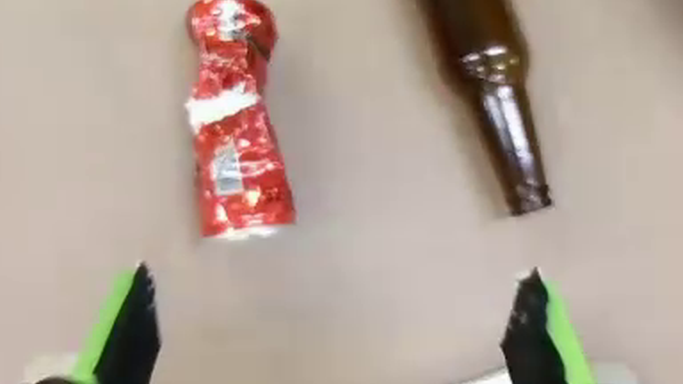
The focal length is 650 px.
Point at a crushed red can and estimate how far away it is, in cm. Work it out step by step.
Position in the image: (242, 182)
Endpoints: (190, 120), (268, 112)
Size in the image = √((268 − 190)² + (120 − 112)²) = 78 px
Real size ≈ 4.2 cm
Distance from the camera = focal length × real size / size in the image = 650 × 4.2 / 78 = 35.0 cm
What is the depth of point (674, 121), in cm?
38.2
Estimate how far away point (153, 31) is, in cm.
39.3
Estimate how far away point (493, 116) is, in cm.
34.6
